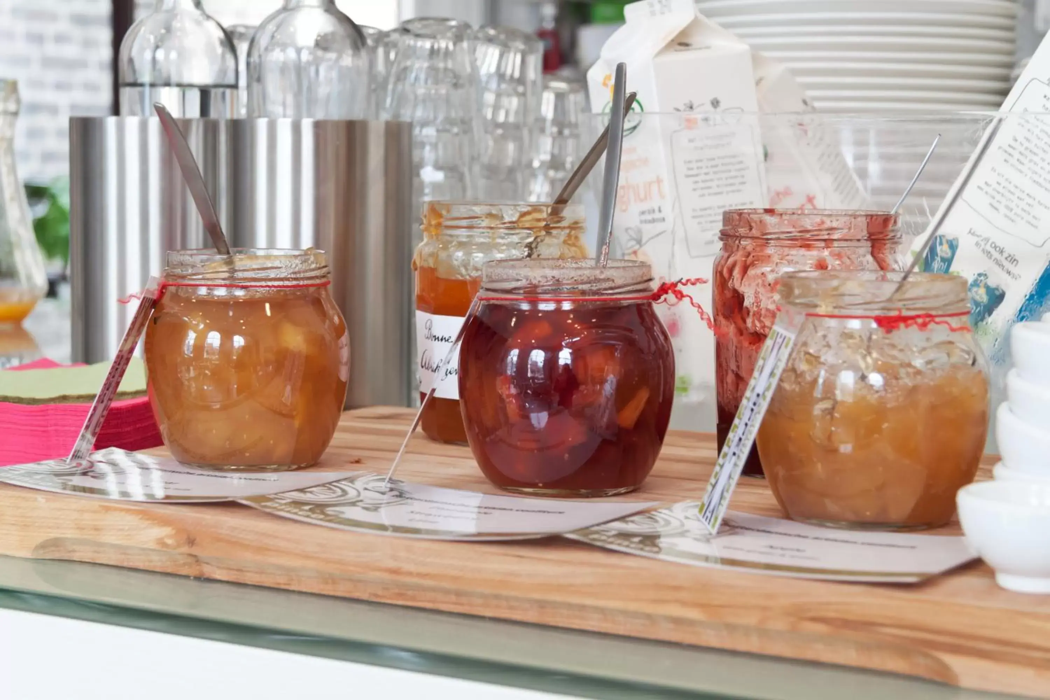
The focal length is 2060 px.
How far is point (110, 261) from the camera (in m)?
1.409
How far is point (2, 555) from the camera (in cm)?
105.0
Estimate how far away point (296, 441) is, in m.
1.116
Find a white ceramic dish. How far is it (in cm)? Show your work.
Location: (867, 19)
Endpoints: (697, 3), (1012, 22)
Span in pixels = √((1012 − 697)² + (22 − 3)²) = 316 px
Real span ≈ 23.6 cm
Distance from the camera = focal length × real span / span in pixels = 2060 × 23.6 / 316 = 153.8 cm
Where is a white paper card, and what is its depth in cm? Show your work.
Location: (436, 510)
Endpoints: (240, 501), (656, 504)
Span in pixels = √((656 − 240)² + (504 − 501)²) = 416 px
Real span ≈ 20.4 cm
Distance from the camera = focal length × real span / span in pixels = 2060 × 20.4 / 416 = 101.0 cm
